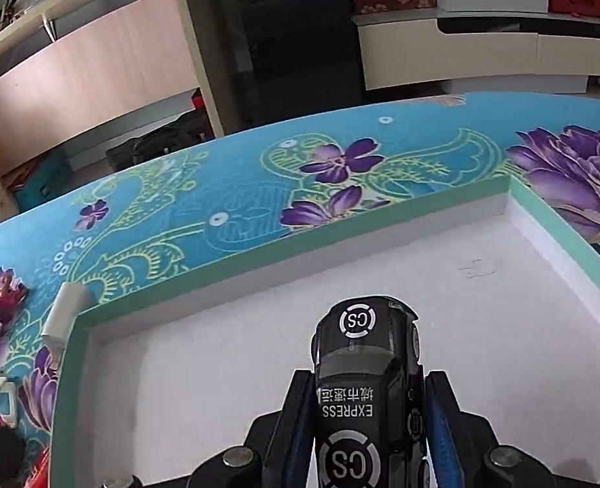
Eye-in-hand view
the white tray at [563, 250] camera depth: 18.6 cm
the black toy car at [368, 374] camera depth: 10.1 cm
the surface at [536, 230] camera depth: 20.8 cm
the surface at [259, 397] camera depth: 18.7 cm
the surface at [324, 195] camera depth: 29.8 cm
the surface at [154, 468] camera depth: 16.9 cm
